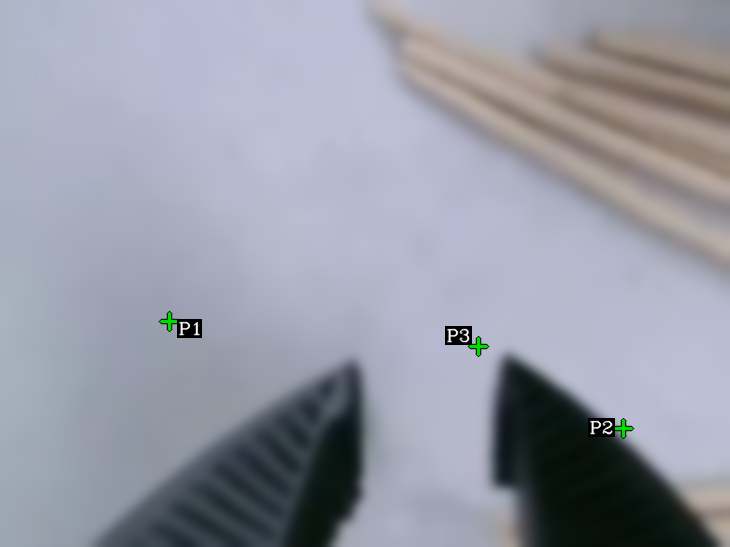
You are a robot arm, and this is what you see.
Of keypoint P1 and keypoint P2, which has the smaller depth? keypoint P2
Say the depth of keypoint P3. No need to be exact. ~223 millimetres
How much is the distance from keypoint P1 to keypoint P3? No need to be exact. ~99 millimetres
